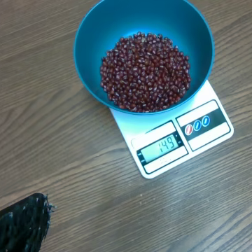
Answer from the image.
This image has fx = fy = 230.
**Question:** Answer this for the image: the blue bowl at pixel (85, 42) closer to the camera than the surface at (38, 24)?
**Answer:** yes

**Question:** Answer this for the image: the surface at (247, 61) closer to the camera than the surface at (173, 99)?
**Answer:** no

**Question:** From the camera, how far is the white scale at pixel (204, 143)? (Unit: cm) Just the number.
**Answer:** 32.2

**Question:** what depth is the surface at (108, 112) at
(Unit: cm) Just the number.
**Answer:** 36.8

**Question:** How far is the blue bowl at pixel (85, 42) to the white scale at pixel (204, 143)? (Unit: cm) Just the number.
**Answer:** 21.3

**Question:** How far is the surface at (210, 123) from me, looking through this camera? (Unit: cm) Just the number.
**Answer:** 32.5

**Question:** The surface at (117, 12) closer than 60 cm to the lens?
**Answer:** yes

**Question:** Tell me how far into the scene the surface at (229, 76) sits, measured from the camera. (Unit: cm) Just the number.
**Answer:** 35.5

